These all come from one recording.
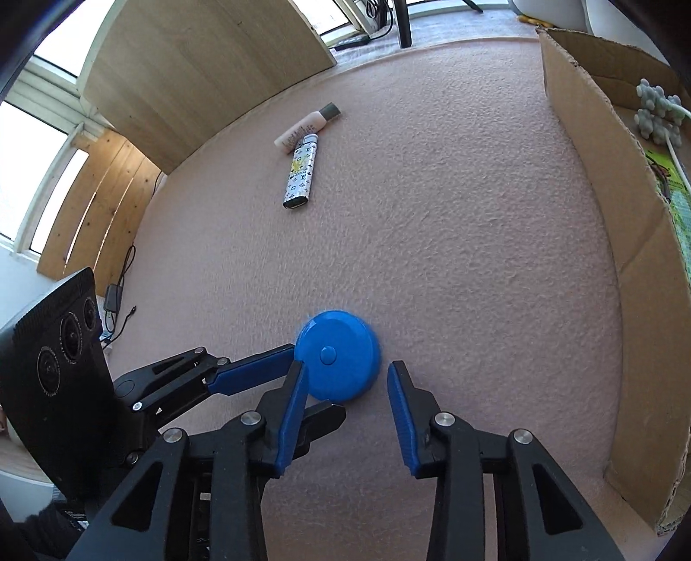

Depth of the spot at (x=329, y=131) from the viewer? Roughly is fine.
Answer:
Somewhere near 22 centimeters.
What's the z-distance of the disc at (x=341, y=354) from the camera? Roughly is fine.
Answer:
It's roughly 13 centimeters from the lens.
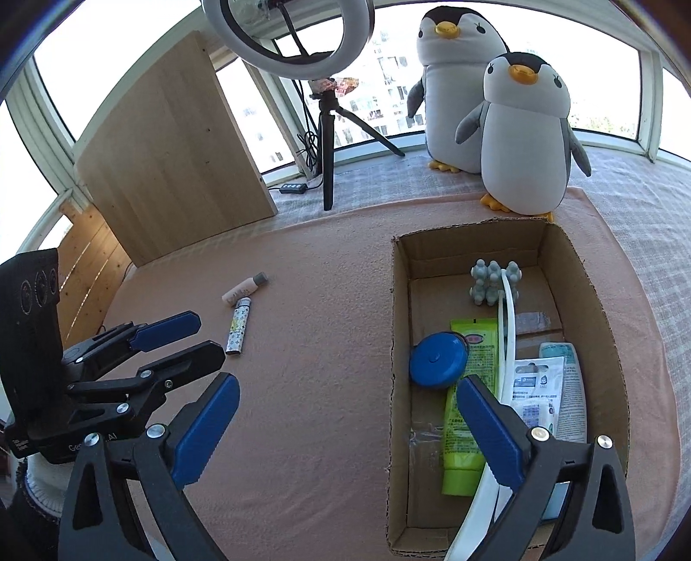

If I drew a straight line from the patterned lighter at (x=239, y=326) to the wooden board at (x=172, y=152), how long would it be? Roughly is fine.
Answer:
Around 39 centimeters, point to point.
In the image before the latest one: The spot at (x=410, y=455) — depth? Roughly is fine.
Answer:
Somewhere near 7 centimeters.
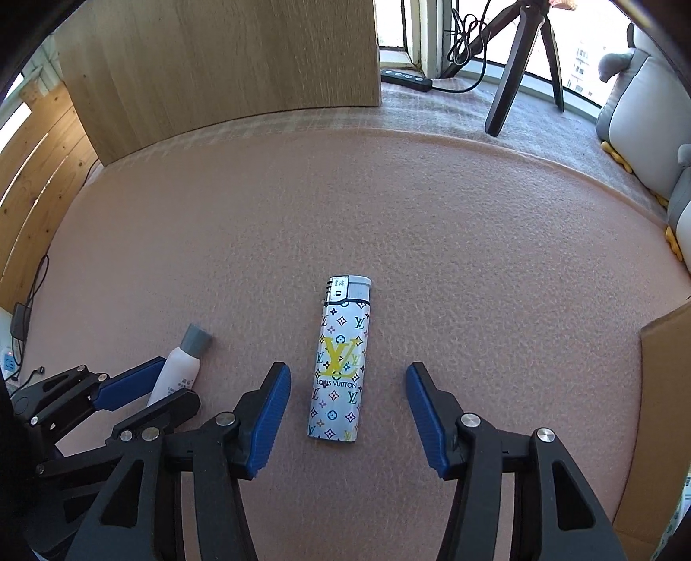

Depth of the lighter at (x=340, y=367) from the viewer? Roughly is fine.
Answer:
Approximately 12 centimeters.
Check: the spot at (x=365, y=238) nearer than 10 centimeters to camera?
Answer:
No
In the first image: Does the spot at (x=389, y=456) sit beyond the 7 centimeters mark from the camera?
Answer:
Yes
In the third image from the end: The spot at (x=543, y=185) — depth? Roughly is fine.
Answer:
About 11 centimeters from the camera.
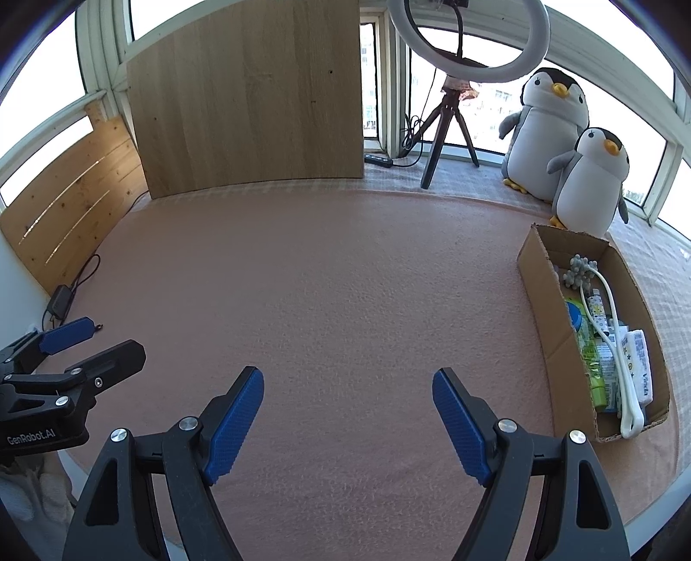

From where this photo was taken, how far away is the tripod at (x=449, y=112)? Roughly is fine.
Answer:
I'd say 36 centimeters.
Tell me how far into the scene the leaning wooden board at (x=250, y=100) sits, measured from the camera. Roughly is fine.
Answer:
About 37 centimeters from the camera.
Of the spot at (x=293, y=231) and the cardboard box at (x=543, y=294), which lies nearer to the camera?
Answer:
The cardboard box at (x=543, y=294) is nearer.
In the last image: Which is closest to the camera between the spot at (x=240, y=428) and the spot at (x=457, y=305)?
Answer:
The spot at (x=240, y=428).
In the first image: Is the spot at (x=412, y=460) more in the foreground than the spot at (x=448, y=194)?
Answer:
Yes
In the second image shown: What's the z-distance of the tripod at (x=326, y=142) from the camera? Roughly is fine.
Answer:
It's about 37 centimeters away.
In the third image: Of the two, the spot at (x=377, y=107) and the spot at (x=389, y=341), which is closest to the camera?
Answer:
Pretty sure it's the spot at (x=389, y=341).
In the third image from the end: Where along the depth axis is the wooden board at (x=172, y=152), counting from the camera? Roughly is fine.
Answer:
38 centimeters or so.
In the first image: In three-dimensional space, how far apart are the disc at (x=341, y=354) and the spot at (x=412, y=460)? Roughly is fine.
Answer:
Around 7 centimeters, point to point.
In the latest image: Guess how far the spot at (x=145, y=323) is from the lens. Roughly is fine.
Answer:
I'd estimate 29 centimeters.
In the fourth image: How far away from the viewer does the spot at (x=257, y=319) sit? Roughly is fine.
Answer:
I'd estimate 28 centimeters.
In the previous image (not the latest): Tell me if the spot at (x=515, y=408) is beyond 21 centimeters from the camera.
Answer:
No
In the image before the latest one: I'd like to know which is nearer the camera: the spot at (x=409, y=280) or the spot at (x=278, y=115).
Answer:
It looks like the spot at (x=409, y=280) is nearer.
